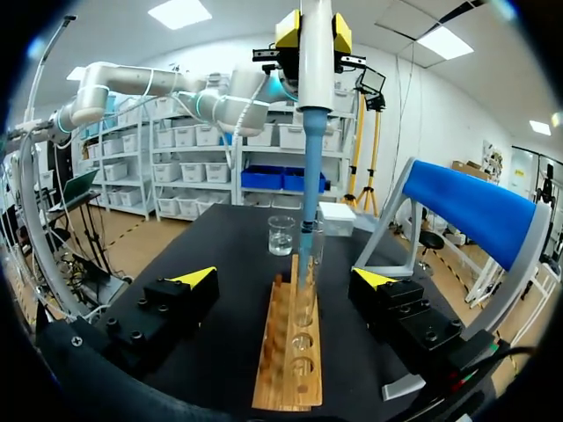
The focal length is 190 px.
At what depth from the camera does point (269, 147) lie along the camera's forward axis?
177.7cm

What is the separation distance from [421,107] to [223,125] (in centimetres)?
300.0

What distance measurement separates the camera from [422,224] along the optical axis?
6.002ft

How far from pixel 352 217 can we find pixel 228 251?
36.5 centimetres

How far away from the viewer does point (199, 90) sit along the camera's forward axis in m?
0.527

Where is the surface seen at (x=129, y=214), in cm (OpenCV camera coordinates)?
(-243.9, 12.9, 214.9)

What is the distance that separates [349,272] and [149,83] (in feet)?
2.633

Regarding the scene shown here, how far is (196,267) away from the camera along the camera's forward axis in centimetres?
36.9

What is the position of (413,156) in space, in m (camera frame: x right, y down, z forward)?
(1.881, -0.747, 2.194)

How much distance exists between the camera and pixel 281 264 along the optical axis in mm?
414

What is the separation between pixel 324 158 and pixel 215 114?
2055 mm

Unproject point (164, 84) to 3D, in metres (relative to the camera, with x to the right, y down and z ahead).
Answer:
(-0.409, -0.411, 0.423)

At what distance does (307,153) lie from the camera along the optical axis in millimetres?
123

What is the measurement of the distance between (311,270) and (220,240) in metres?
0.395

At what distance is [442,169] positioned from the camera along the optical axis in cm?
19.8

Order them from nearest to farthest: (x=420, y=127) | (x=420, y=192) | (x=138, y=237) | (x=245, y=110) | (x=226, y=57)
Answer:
1. (x=420, y=192)
2. (x=245, y=110)
3. (x=138, y=237)
4. (x=226, y=57)
5. (x=420, y=127)

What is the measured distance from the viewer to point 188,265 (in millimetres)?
369

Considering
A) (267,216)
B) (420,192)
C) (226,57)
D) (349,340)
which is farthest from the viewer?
(226,57)

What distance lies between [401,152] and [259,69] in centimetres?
260.9

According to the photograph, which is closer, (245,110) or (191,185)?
(245,110)

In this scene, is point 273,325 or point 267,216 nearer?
point 273,325

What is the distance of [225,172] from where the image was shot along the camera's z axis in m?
1.932

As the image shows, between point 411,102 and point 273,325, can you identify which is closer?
point 273,325
